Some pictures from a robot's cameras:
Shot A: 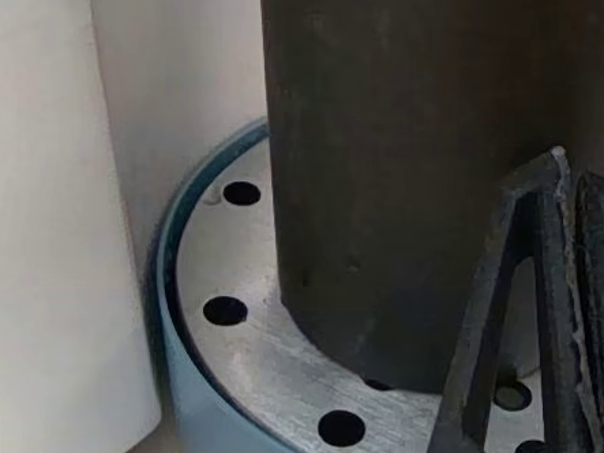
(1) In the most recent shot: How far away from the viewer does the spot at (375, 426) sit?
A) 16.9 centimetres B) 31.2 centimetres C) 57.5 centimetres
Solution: A)
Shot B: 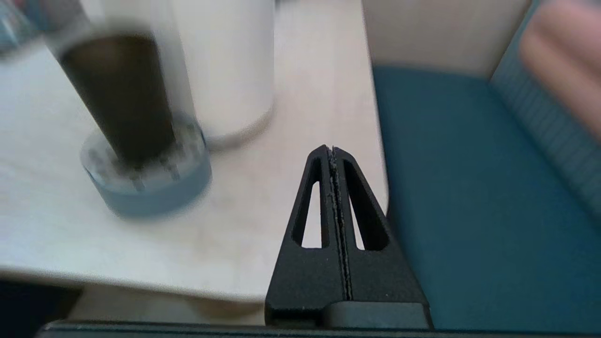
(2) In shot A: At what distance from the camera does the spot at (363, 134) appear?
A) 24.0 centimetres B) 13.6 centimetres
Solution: B)
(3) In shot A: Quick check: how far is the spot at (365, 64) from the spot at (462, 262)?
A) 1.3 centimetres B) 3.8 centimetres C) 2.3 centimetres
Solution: B)
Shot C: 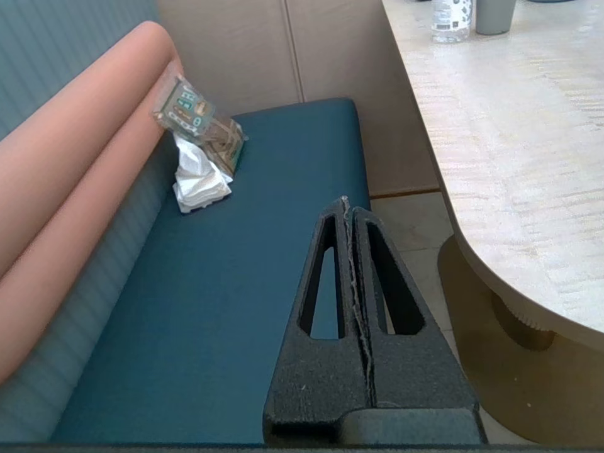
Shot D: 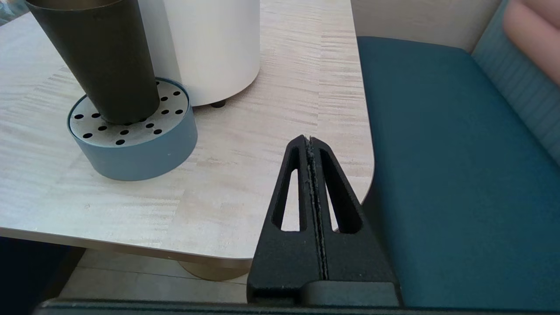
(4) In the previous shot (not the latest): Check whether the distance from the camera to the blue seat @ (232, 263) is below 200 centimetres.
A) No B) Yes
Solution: B)
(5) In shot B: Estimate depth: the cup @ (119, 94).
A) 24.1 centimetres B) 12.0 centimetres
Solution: A)
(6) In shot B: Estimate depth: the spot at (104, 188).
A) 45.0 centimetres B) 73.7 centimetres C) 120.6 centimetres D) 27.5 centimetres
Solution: D)
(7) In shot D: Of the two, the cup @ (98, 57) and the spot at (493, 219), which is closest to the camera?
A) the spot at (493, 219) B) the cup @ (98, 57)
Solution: B)
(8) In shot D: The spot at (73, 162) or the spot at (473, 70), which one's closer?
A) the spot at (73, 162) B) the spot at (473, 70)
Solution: A)
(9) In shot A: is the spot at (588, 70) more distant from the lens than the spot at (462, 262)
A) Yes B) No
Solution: B)
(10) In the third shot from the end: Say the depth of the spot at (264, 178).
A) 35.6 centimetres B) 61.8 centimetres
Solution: A)
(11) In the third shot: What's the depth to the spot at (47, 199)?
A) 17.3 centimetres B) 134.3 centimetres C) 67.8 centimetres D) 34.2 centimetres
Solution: C)
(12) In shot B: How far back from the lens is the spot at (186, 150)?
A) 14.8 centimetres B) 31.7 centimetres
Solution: B)
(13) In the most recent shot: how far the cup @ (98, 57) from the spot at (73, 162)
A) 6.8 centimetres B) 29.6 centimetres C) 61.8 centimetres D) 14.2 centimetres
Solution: D)
